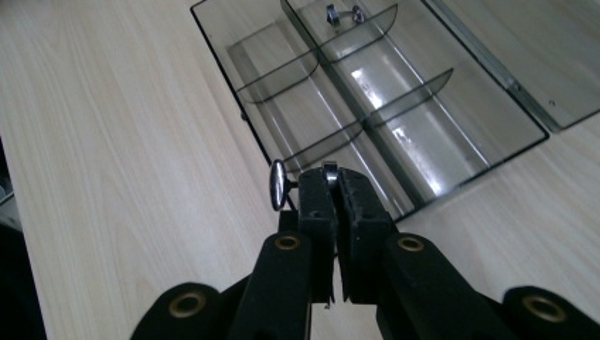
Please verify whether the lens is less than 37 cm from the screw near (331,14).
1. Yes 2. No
1
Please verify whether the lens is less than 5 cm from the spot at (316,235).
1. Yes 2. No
2
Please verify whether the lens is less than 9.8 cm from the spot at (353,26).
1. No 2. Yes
1
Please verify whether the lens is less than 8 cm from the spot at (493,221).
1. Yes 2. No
2
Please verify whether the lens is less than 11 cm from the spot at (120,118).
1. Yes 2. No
2
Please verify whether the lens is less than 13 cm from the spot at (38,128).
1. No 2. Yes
1
